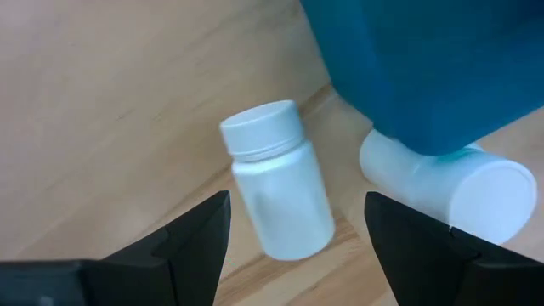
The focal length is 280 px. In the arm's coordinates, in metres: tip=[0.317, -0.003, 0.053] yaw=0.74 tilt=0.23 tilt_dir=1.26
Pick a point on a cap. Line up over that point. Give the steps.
Cap: at (263, 131)
Spot straight below the gripper: (296, 200)
Gap right in the picture ≈ -0.013 m
Gap up in the picture ≈ 0.028 m
Picture right, in the arm's axes = (cos(yaw), sin(yaw)) = (cos(0.74), sin(0.74)) = (0.738, 0.674)
Picture up, in the arm's axes = (-sin(yaw), cos(yaw)) = (-0.674, 0.738)
Move = gap right × picture right + gap up × picture up = -0.013 × (0.738, 0.674) + 0.028 × (-0.674, 0.738) = (-0.028, 0.012) m
New position = tip + move = (0.317, -0.003) + (-0.028, 0.012) = (0.289, 0.009) m
Length of the move = √((-0.028)² + 0.012²) = 0.030 m
Lined up before moving (within 0.02 m)? 0.030 ≥ 0.02, so no
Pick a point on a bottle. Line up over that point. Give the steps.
Bottle: at (276, 174)
Spot straight below the gripper: (296, 200)
Gap right in the picture ≈ -0.008 m
Gap up in the picture ≈ 0.012 m
Picture right, in the arm's axes = (cos(yaw), sin(yaw)) = (cos(0.74), sin(0.74)) = (0.738, 0.674)
Picture up, in the arm's axes = (-sin(yaw), cos(yaw)) = (-0.674, 0.738)
Move = gap right × picture right + gap up × picture up = -0.008 × (0.738, 0.674) + 0.012 × (-0.674, 0.738) = (-0.014, 0.003) m
New position = tip + move = (0.317, -0.003) + (-0.014, 0.003) = (0.303, 0.000) m
Length of the move = √((-0.014)² + 0.003²) = 0.014 m
Lined up before moving (within 0.02 m)? 0.014 < 0.02, so yes
